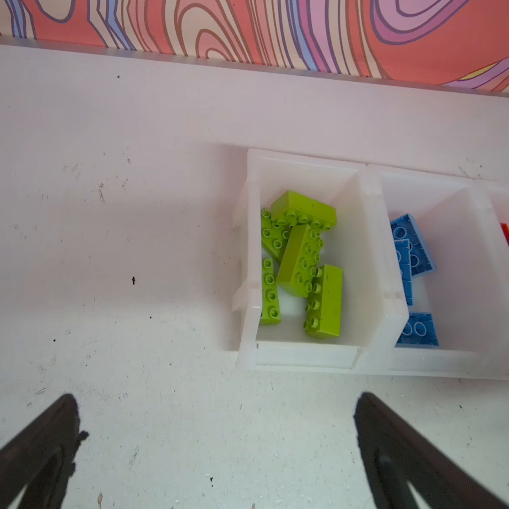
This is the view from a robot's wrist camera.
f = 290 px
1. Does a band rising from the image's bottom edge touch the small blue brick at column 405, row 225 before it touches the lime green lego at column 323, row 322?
No
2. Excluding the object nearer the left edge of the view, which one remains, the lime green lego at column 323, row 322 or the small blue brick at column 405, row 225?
The small blue brick
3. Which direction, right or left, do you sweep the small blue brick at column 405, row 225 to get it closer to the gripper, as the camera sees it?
Left
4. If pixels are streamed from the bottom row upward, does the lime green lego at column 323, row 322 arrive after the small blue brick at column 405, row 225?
No
